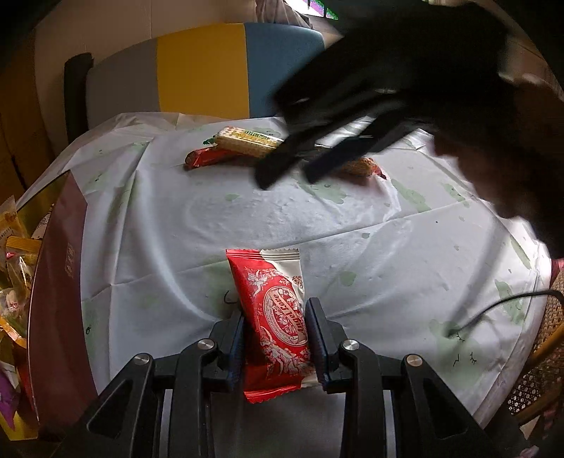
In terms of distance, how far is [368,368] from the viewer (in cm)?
6.1

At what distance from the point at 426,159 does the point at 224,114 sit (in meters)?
0.78

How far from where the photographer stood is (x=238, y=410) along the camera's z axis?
0.08 meters

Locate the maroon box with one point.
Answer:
(60, 282)

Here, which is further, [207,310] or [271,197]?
[271,197]

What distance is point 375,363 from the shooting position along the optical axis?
6.3 centimetres

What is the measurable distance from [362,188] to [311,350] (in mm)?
198

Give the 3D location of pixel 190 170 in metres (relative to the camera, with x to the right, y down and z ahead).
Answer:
(-0.103, -0.091, 0.233)

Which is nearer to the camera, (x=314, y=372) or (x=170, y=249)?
(x=314, y=372)

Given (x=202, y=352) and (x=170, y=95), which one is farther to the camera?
(x=170, y=95)

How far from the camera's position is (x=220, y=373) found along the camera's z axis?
0.07m

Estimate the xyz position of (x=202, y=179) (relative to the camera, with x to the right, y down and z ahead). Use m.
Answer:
(-0.082, -0.073, 0.220)

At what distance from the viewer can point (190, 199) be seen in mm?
194

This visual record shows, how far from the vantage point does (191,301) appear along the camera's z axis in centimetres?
12.4

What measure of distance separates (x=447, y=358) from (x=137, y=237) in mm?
256

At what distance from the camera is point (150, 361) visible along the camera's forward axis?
0.06 metres

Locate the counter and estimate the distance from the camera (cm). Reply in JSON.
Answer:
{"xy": [246, 218], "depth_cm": 18.0}

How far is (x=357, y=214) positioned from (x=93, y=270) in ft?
0.80

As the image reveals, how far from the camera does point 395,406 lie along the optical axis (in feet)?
0.18

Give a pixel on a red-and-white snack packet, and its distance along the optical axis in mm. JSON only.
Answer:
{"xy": [274, 309], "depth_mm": 103}
